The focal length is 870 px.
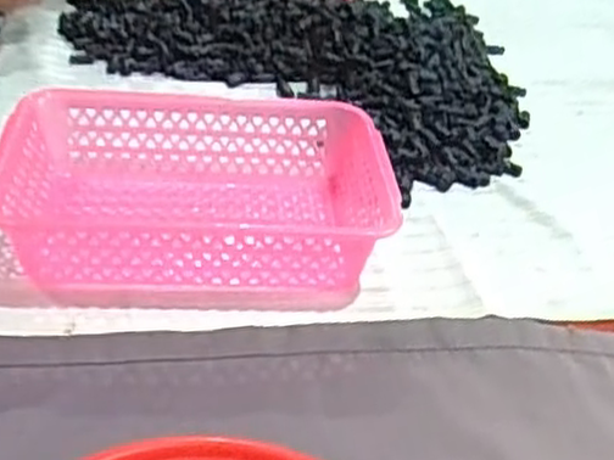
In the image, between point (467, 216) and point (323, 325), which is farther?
point (467, 216)

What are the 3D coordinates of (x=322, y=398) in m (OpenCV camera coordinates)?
(0.010, 0.114, 0.585)

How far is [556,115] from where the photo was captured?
1.019m

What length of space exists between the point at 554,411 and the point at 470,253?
7.36 inches

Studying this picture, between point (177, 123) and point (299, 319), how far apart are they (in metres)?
0.243

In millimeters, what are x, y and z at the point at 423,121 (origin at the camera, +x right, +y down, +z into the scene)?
(122, -114, 904)

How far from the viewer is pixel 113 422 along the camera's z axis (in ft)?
1.857

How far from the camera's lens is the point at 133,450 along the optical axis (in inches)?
19.83

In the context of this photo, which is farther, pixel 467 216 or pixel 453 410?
pixel 467 216

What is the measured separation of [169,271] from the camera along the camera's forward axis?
2.169 feet

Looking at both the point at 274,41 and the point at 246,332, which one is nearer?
the point at 246,332

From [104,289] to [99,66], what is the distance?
0.460 m

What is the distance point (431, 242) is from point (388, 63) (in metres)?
0.308

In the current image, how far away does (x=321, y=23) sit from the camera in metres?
1.057

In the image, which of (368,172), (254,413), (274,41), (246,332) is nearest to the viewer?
(254,413)

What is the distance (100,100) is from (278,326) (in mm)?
284

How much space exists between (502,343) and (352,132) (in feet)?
0.774

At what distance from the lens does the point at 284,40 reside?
103.0 centimetres

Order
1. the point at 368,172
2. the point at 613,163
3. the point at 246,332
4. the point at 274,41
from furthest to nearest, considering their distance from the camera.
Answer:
the point at 274,41
the point at 613,163
the point at 368,172
the point at 246,332

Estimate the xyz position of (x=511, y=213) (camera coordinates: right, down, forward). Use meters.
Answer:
(0.193, -0.016, 0.817)

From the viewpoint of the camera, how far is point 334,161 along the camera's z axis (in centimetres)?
81.1

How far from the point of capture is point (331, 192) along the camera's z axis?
829mm

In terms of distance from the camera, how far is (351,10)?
3.628 feet
